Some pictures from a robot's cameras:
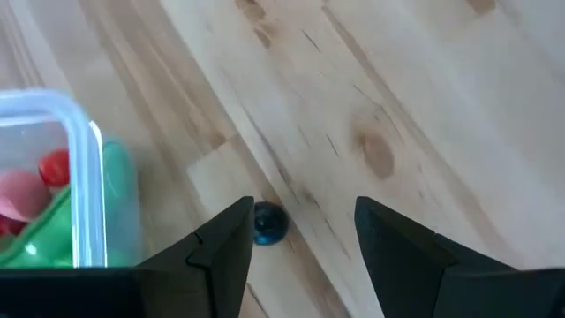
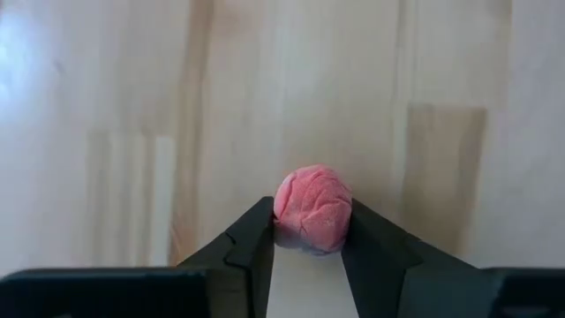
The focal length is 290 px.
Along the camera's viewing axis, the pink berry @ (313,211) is 0.086 m out.
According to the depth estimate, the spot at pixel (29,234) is 0.122 m from the camera.
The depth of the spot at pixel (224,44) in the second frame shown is 0.120 m.
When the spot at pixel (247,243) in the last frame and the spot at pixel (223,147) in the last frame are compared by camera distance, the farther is the spot at pixel (223,147) in the last frame.
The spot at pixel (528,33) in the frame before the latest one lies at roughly 0.170 m from the camera.
